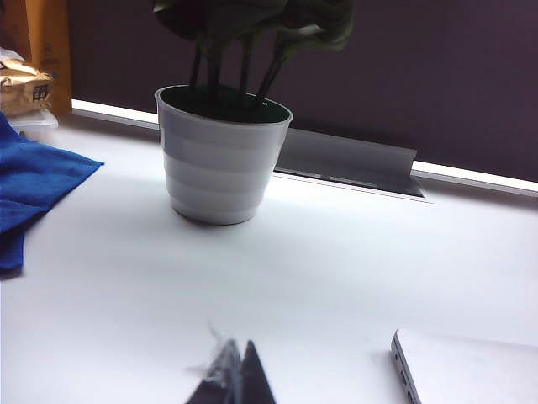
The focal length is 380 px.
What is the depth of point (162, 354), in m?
0.28
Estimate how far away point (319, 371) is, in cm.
29.0
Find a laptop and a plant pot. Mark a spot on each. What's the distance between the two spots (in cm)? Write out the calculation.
Laptop: pixel (441, 369), depth ≈ 29.1 cm
Plant pot: pixel (219, 162), depth ≈ 39.4 cm
Difference in the image plane ≈ 24.9 cm
Depth difference = 39.4 - 29.1 = 10.3 cm
Straight-line distance = sqrt(difference in the image plane^2 + depth difference^2) = sqrt(24.9^2 + 10.3^2) = 26.9 cm
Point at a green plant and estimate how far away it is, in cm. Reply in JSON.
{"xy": [305, 24], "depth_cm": 33.5}
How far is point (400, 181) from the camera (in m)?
0.70
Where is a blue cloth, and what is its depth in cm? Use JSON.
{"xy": [39, 172], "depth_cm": 47.9}
